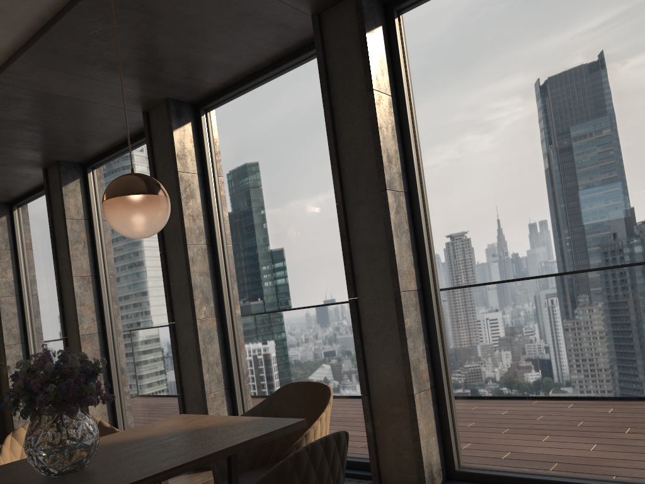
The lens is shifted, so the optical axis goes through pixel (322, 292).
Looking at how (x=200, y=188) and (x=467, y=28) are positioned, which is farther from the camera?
(x=200, y=188)

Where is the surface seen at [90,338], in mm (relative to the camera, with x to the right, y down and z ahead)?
(-2394, 465, 5737)

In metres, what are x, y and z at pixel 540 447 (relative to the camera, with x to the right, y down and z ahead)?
(1.21, 0.85, 3.07)

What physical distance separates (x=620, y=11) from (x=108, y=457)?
9.86 feet

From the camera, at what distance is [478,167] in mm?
3195

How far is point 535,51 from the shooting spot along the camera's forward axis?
9.70ft

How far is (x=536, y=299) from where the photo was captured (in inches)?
119

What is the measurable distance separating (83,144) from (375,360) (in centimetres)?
371

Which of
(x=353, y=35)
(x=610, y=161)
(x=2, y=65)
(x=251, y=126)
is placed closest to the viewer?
(x=610, y=161)

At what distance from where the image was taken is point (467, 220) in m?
3.26

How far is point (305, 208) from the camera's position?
404cm

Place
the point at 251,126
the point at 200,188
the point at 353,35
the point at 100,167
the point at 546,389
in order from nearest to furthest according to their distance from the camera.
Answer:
the point at 546,389, the point at 353,35, the point at 251,126, the point at 200,188, the point at 100,167

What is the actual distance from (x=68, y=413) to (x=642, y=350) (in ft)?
8.40

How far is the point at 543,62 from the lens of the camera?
2931 millimetres

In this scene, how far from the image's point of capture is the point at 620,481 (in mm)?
2827

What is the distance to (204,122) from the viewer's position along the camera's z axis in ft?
15.3

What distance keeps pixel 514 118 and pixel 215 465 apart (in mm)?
2374

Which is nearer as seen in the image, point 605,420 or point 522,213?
point 605,420

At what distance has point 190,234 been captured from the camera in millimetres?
4496

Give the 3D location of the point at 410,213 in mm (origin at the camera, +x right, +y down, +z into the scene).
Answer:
(541, -490, 3423)

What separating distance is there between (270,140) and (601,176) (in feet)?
7.74

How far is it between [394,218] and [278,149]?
1336 mm

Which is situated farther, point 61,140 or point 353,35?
point 61,140
